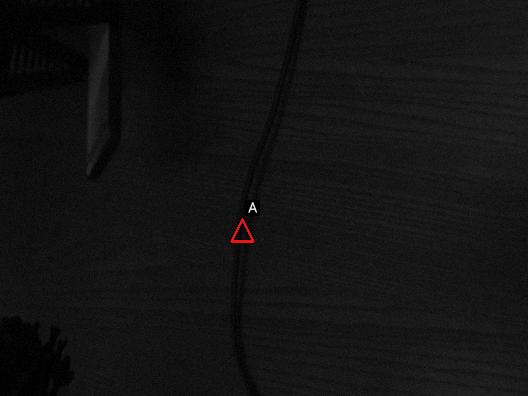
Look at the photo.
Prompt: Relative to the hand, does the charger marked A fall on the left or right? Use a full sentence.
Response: For alignment with the charger marked A, the direction of travel is left.

